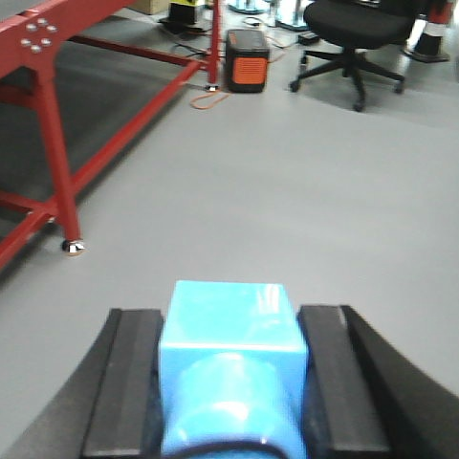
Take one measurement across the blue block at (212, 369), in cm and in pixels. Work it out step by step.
Real size ≈ 3.0 cm
Edge pixels: (159, 368), (305, 371)
Size in the image = √((305 − 159)² + (371 − 368)²) = 146 px
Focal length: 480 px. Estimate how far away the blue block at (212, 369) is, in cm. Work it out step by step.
Distance = focal length × real size / size in the image = 480 × 3.0 / 146 = 9.9 cm
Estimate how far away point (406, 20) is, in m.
2.475
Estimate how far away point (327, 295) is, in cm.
156.1
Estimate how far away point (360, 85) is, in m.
2.571
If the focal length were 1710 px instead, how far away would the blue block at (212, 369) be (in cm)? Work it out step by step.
Distance = focal length × real size / size in the image = 1710 × 3.0 / 146 = 35.1 cm
